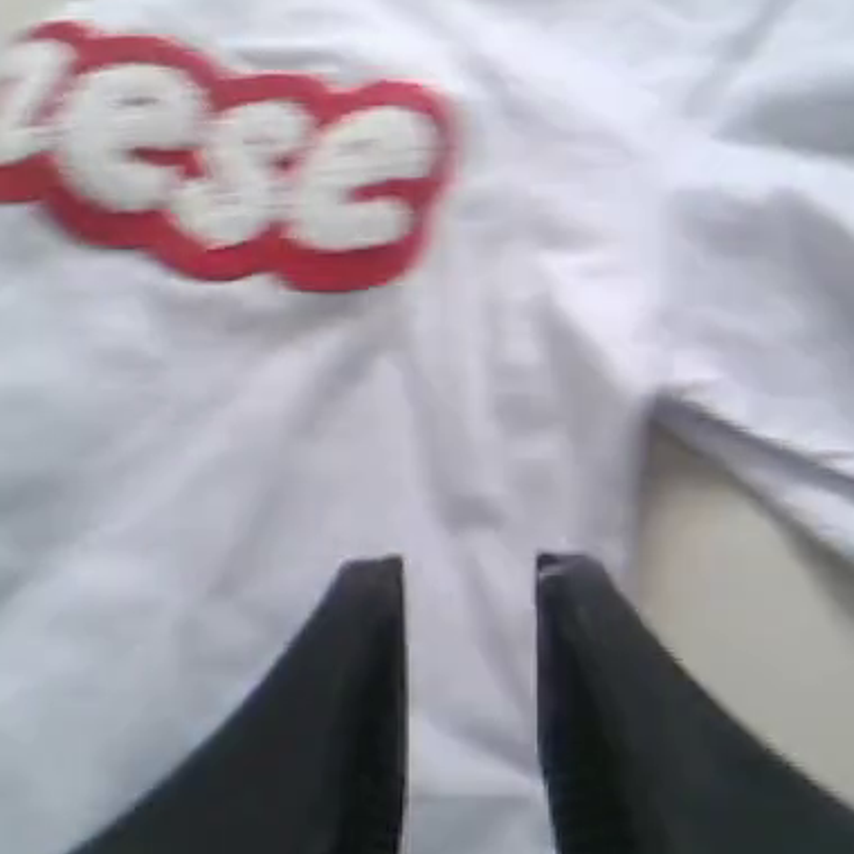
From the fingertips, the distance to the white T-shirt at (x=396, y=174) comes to 215 mm.
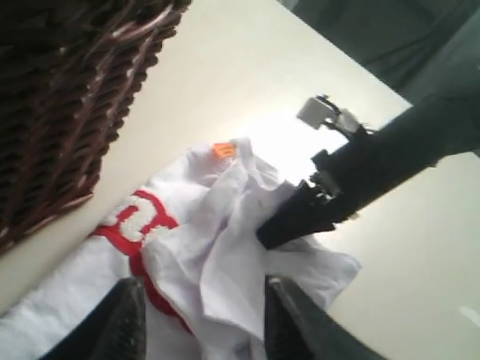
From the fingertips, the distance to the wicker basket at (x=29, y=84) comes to 137 mm.
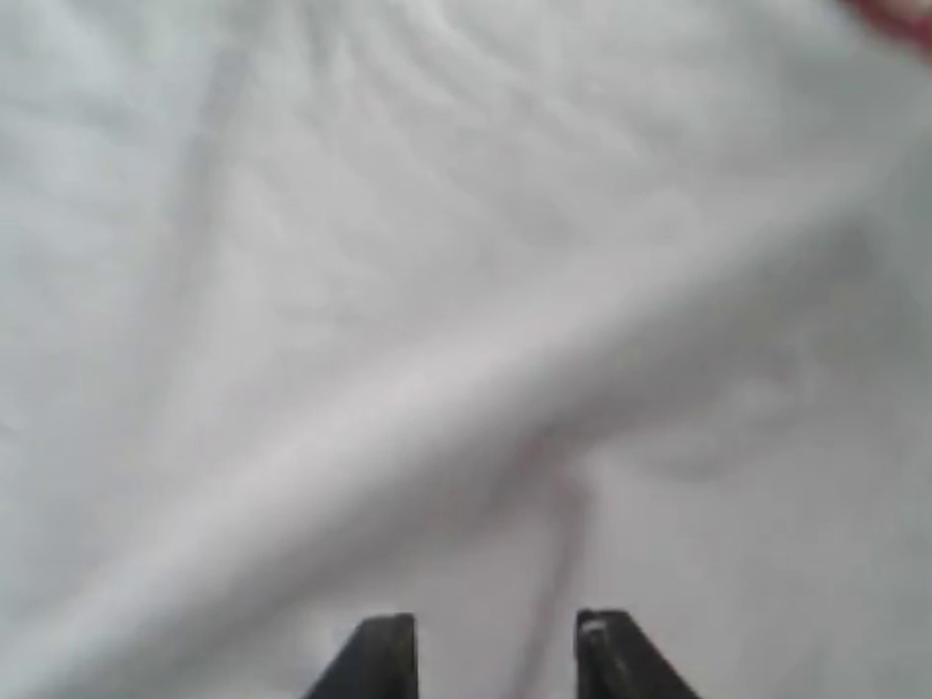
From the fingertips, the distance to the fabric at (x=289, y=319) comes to 95 mm.
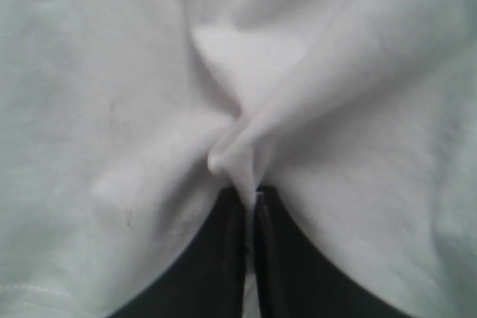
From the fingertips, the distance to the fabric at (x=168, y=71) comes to 51 mm.
